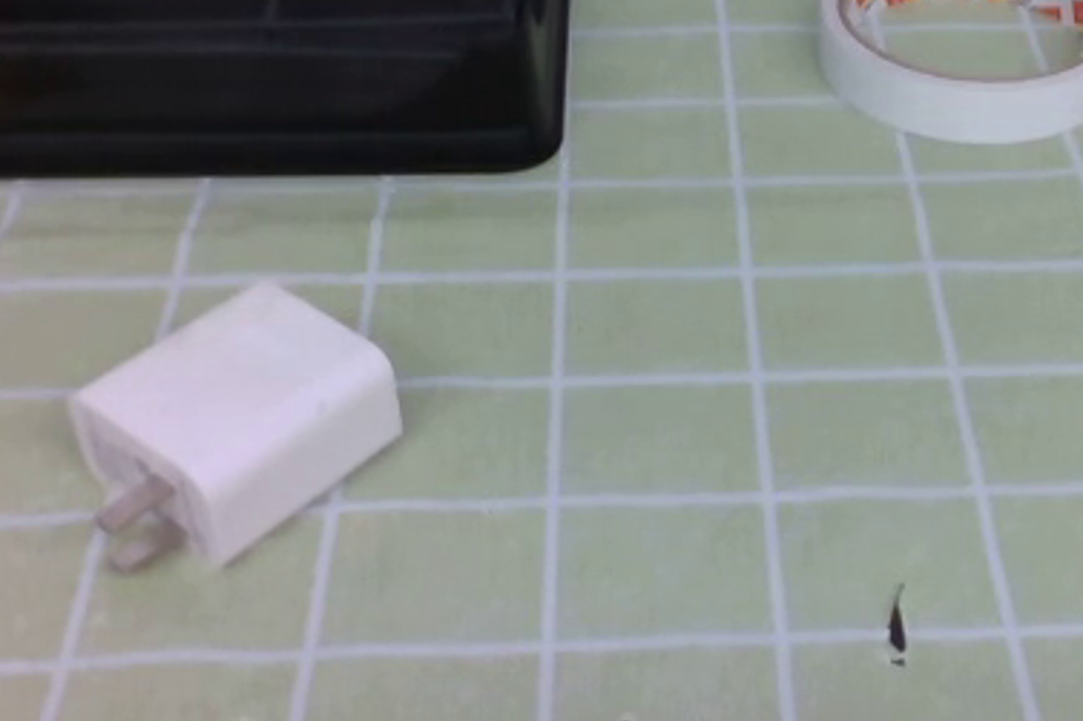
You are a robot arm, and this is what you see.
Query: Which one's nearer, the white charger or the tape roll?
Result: white charger
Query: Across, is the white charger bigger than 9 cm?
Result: No.
